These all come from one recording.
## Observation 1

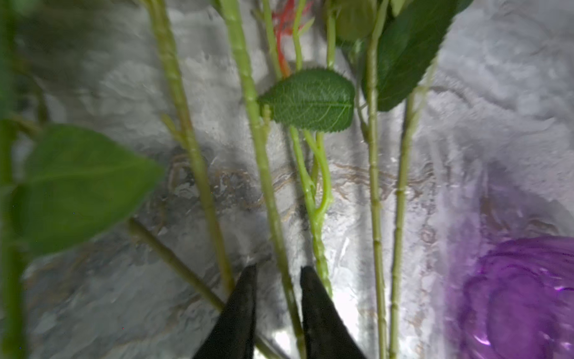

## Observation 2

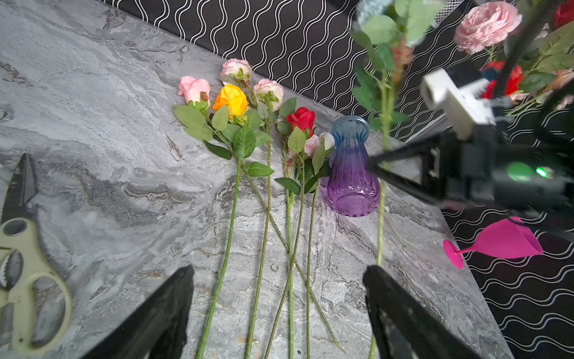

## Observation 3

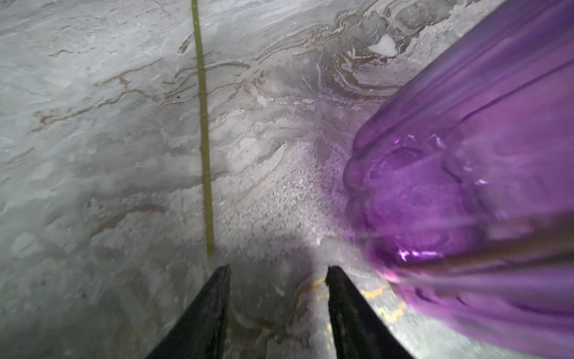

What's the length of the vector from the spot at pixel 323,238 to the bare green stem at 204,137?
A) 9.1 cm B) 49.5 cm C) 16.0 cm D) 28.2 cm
A
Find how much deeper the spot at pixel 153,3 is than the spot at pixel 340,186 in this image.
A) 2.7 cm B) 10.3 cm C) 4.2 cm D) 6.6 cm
A
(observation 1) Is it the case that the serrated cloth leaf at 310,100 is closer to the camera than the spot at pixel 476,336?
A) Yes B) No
A
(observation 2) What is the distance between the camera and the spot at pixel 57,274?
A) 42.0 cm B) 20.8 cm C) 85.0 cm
B
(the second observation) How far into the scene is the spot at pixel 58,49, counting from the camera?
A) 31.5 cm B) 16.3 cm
A
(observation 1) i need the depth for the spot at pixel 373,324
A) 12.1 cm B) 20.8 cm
A
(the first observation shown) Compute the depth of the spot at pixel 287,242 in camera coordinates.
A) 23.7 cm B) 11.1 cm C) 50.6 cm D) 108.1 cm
B
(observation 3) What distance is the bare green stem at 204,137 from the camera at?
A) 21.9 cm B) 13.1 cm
B
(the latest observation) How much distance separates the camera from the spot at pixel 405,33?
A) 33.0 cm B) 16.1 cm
B
